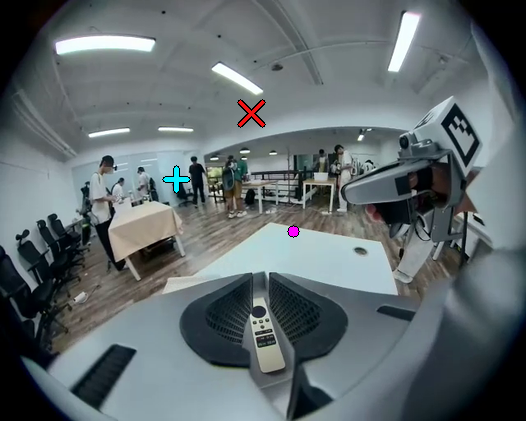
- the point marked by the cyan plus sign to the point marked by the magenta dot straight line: 5.76 meters.
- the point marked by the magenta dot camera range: 0.62 meters.
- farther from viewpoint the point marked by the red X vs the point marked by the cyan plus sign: The point marked by the cyan plus sign.
